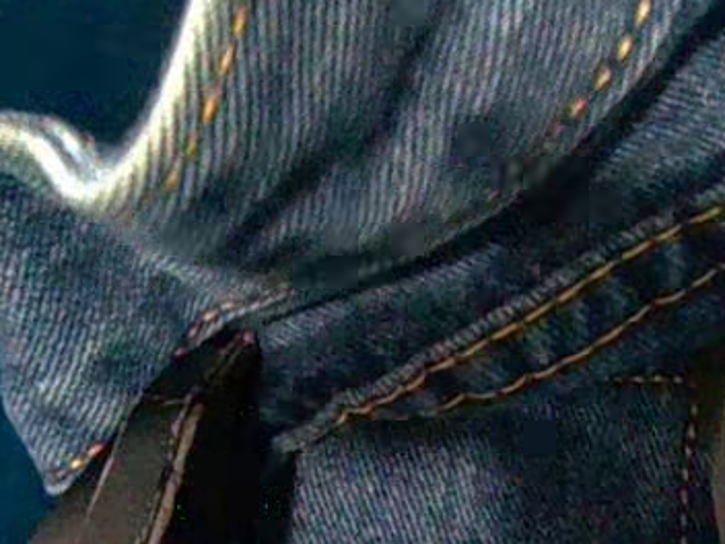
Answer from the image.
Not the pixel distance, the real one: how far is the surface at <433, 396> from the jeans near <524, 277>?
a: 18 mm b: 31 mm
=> a
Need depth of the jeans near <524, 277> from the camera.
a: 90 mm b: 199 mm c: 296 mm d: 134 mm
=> a
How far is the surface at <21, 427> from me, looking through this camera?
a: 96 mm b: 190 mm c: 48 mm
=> a
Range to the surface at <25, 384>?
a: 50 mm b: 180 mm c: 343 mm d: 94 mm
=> d
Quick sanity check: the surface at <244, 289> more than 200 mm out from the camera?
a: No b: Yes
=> a
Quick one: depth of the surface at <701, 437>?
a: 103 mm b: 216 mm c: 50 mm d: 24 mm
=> a
